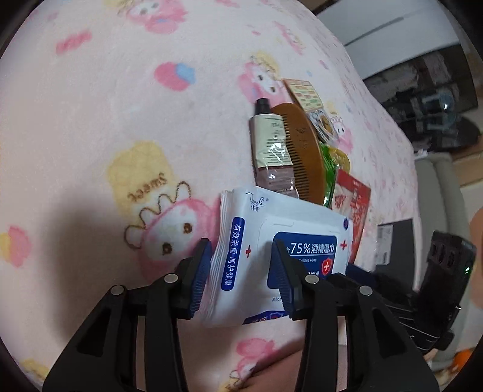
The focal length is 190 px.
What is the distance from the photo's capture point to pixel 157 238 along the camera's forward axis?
8.9 cm

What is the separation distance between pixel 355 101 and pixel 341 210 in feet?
1.483

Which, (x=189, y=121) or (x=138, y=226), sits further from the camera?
(x=189, y=121)

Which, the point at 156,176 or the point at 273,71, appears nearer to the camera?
the point at 156,176

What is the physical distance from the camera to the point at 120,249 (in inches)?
2.96

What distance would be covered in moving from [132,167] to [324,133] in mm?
222

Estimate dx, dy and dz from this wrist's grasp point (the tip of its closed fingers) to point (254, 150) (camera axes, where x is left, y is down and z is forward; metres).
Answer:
(-0.011, -0.071, 0.011)

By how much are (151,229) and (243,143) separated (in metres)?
0.089

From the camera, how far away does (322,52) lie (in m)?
0.348

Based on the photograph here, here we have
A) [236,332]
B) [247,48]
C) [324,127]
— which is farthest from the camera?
[324,127]

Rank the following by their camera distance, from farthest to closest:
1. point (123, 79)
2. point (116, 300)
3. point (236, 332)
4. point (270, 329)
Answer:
point (270, 329) > point (236, 332) > point (123, 79) > point (116, 300)

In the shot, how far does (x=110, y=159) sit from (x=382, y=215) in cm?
57.3

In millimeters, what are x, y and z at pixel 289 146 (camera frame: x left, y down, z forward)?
(-46, -47, 165)

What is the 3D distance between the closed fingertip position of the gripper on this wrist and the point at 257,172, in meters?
0.057

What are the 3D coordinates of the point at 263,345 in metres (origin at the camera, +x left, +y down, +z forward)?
(-0.021, 0.131, 0.123)

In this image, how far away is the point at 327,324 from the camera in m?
0.048

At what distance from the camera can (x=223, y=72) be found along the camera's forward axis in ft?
0.433

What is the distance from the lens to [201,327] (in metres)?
0.095

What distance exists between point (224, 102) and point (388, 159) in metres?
0.845

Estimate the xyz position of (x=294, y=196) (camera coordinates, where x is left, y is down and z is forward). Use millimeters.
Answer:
(-46, 0, 154)

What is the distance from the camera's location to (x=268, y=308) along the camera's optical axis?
0.113 metres

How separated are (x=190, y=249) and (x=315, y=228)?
0.096m

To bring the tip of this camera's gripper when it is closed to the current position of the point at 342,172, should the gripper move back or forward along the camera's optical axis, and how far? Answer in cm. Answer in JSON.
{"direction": "forward", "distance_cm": 5.1}

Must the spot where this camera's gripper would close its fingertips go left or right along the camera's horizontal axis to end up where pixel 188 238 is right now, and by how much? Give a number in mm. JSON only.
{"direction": "left", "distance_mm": 29}

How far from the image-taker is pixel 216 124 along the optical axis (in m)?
0.121

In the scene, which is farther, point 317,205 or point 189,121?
point 317,205

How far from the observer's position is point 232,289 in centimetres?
10.1
